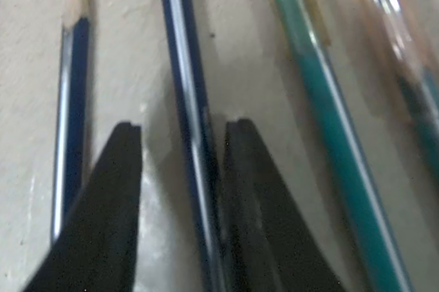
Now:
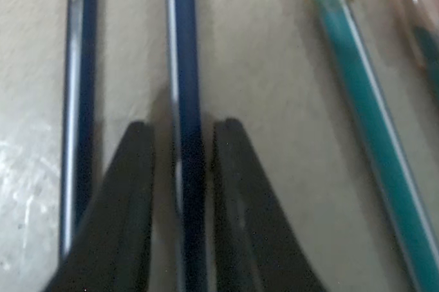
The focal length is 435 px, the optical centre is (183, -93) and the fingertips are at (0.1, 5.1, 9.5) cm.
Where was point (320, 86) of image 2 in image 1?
[301, 132]
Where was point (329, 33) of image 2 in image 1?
[304, 78]
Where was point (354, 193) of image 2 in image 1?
[339, 250]
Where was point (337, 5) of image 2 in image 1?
[311, 49]
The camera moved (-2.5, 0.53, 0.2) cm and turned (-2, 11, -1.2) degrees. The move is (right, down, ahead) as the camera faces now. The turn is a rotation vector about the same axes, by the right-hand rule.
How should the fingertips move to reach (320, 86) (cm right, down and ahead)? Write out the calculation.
In image 1: (301, 132)
Lens distortion: small
Corrected for the turn = (301, 132) rotated by (2, -11, 1.2) degrees = (209, 108)
Shift in x = 209 − 320 = -111 px
Pixels from centre = 209 − 183 = 26 px
Depth = (focal length × move right − pixels from centre × move ahead) / shift = (435 × (-2.5) − 26 × 0.2) / (-111) = (-1087.5 − 5.2) / (-111) = -1092.7 / (-111) = 9.8 cm
Right of the camera ≈ 3.1 cm
Down from the camera ≈ 3.8 cm
Offset = (right, down, depth) − fingertips = (3.1, 3.8, 9.8) − (0.1, 5.1, 9.5) = (3.0, -1.3, 0.3) cm
Would the fingertips close on that exact spot? maybe
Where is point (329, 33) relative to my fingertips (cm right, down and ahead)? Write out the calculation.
In image 1: (304, 78)
Lens distortion: small
Corrected for the turn = (304, 78) rotated by (2, -11, 1.2) degrees = (213, 57)
Shift in x = 213 − 329 = -116 px
Pixels from centre = 213 − 183 = 30 px
Depth = (focal length × move right − pixels from centre × move ahead) / shift = (435 × (-2.5) − 30 × 0.2) / (-116) = (-1087.5 − 6) / (-116) = -1093.5 / (-116) = 9.4 cm
Right of the camera = (x − centre x) × depth / focal length = (329 − 183) × 9.4 / 435 = 3.2 cm
Down from the camera = (y − centre y) × depth / focal length = (33 − (-93)) × 9.4 / 435 = 2.7 cm
Offset = (right, down, depth) − fingertips = (3.2, 2.7, 9.4) − (0.1, 5.1, 9.5) = (3.1, -2.4, -0.1) cm
Would the fingertips close on that exact spot? no
